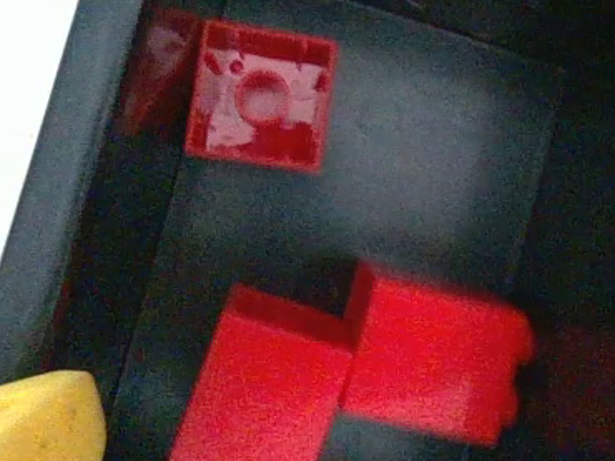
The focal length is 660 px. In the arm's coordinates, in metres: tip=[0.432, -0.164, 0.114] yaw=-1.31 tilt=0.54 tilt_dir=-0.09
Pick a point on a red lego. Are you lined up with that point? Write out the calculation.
Red lego: at (441, 351)
Going straight down, the gripper lands at: (335, 314)
Gap right in the picture ≈ 0.023 m
Gap up in the picture ≈ -0.007 m
Picture right, in the arm's axes = (cos(yaw), sin(yaw)) = (cos(-1.31), sin(-1.31)) = (0.258, -0.966)
Picture up, in the arm's axes = (-sin(yaw), cos(yaw)) = (0.966, 0.258)
Move = gap right × picture right + gap up × picture up = 0.023 × (0.258, -0.966) + (-0.007) × (0.966, 0.258) = (-0.001, -0.024) m
Target = tip + move = (0.432, -0.164) + (-0.001, -0.024) = (0.431, -0.188) m
Distance to move = √((-0.001)² + (-0.024)²) = 0.024 m
Lined up (within 0.02 m)? 0.024 ≥ 0.02, so no
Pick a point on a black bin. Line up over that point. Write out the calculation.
Black bin: at (559, 57)
Going straight down, the gripper lands at: (335, 314)
Gap right in the picture ≈ 0.063 m
Gap up in the picture ≈ 0.067 m
Picture right, in the arm's axes = (cos(yaw), sin(yaw)) = (cos(-1.31), sin(-1.31)) = (0.258, -0.966)
Picture up, in the arm's axes = (-sin(yaw), cos(yaw)) = (0.966, 0.258)
Move = gap right × picture right + gap up × picture up = 0.063 × (0.258, -0.966) + 0.067 × (0.966, 0.258) = (0.081, -0.044) m
Target = tip + move = (0.432, -0.164) + (0.081, -0.044) = (0.513, -0.208) m
Distance to move = √(0.081² + (-0.044)²) = 0.092 m
Lined up to begin with (within 0.02 m)? 0.092 ≥ 0.02, so no
